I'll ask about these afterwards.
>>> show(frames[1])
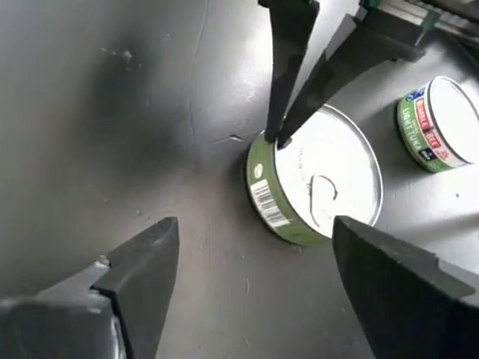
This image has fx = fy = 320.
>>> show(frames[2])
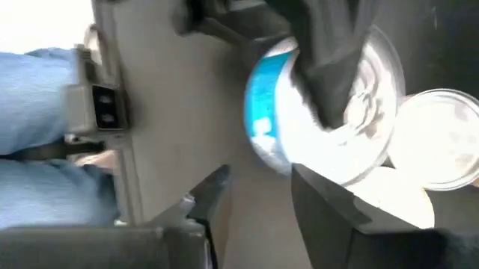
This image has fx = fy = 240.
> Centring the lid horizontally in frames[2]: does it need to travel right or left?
left
